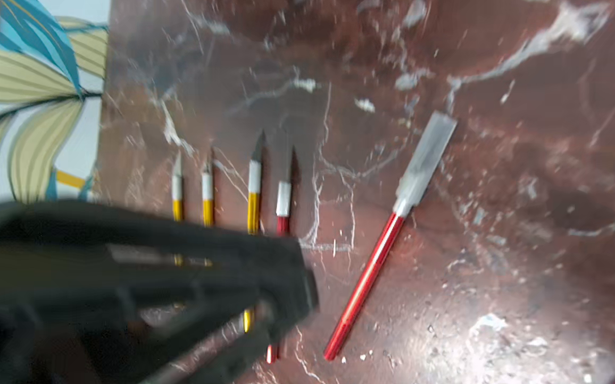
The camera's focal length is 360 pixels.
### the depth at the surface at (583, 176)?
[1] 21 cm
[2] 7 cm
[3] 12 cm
3

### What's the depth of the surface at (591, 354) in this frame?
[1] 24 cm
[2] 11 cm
2

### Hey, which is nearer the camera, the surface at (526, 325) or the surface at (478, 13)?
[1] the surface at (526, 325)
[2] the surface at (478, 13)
1

